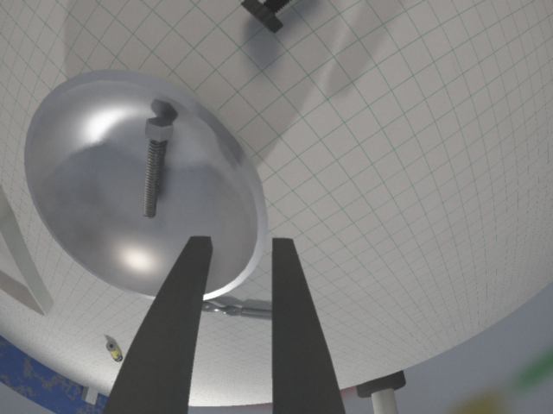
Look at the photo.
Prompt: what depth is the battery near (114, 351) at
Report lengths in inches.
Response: 8.7 in

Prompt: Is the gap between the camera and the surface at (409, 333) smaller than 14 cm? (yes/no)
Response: no

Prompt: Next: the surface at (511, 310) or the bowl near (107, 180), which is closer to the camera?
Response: the bowl near (107, 180)

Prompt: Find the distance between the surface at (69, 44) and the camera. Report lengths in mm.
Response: 61 mm

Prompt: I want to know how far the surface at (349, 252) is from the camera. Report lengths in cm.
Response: 13.0 cm

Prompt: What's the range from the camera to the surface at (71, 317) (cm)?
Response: 20.4 cm

